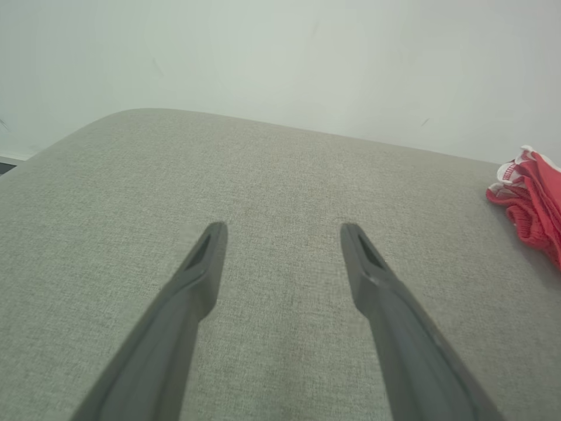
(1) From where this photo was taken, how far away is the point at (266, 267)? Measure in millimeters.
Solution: 211 mm
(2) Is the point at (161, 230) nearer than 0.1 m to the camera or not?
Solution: no
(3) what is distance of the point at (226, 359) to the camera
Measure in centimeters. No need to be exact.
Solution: 17 cm
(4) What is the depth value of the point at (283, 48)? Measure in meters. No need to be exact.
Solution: 0.54 m
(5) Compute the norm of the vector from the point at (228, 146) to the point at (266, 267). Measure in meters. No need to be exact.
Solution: 0.19 m
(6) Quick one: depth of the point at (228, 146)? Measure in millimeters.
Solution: 350 mm
